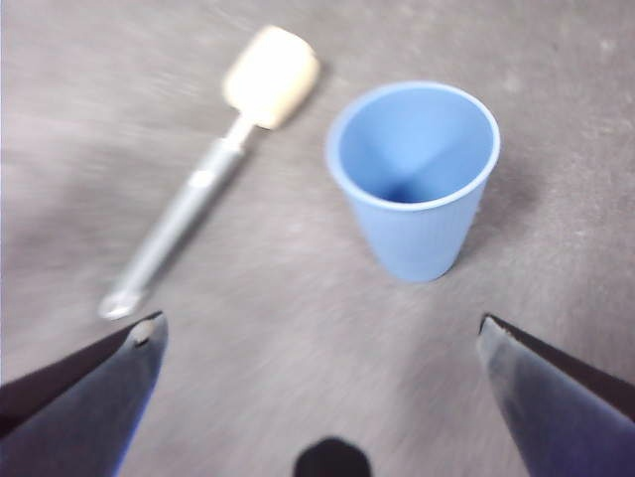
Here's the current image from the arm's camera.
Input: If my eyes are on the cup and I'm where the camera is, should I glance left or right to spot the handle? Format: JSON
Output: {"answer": "left"}
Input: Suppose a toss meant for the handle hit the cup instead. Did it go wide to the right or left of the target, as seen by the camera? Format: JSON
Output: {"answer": "right"}
